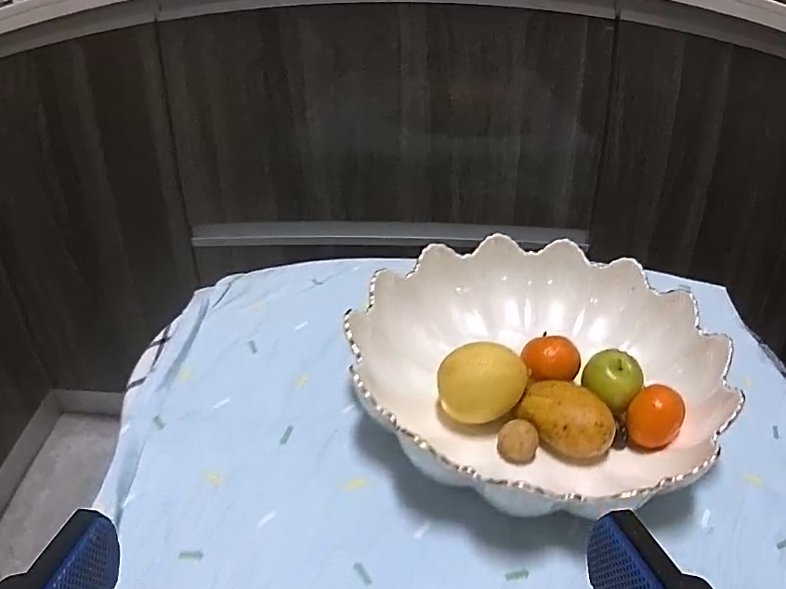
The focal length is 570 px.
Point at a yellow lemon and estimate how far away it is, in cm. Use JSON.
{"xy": [481, 383], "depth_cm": 36.8}
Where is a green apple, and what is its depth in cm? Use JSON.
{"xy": [611, 378], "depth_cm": 37.0}
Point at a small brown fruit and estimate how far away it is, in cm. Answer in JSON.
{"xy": [516, 439], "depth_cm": 35.9}
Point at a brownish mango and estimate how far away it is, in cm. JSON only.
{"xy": [565, 420], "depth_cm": 35.2}
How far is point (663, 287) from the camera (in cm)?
52.6
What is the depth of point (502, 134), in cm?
68.7
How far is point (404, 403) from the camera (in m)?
0.401
